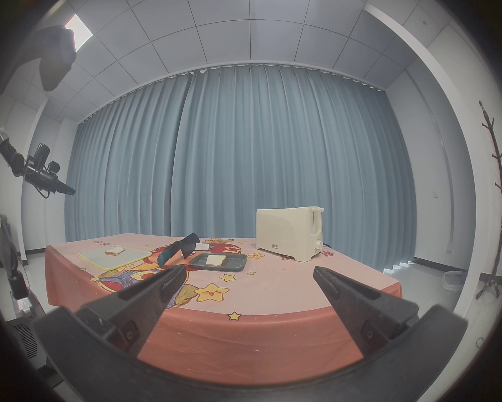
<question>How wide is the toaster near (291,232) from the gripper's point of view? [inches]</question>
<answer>about 5.8 inches</answer>
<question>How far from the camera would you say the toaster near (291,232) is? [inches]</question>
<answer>about 15.6 inches</answer>
